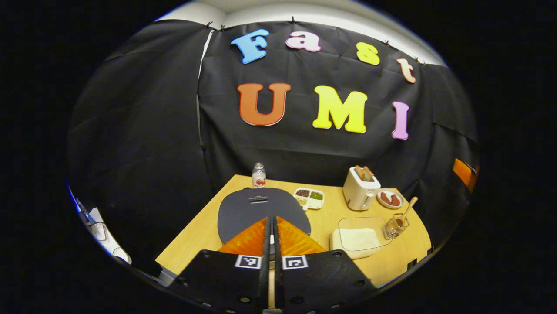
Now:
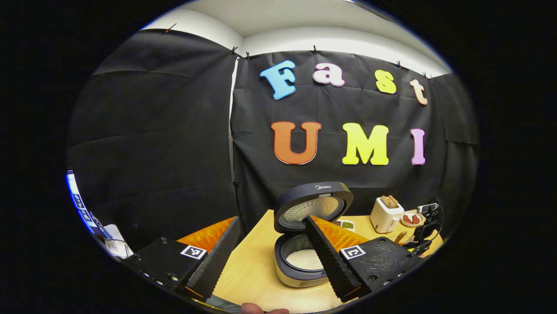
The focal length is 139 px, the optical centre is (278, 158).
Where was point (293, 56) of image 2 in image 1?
[268, 26]
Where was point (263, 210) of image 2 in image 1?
[230, 174]
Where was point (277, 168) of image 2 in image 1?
[243, 130]
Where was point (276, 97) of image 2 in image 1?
[244, 61]
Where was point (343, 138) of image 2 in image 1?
[314, 100]
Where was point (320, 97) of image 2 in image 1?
[292, 60]
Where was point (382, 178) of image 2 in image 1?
[358, 148]
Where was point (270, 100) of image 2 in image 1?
[239, 64]
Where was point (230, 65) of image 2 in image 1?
[203, 38]
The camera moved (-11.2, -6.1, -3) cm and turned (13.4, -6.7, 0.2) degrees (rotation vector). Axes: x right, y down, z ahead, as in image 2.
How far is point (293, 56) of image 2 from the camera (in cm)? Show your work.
Same point in image 1: (268, 26)
Lens distortion: too large to triangulate
Depth ≈ 78.4 cm
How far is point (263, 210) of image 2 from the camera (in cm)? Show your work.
Same point in image 1: (230, 174)
Lens distortion: too large to triangulate
Depth ≈ 96.5 cm
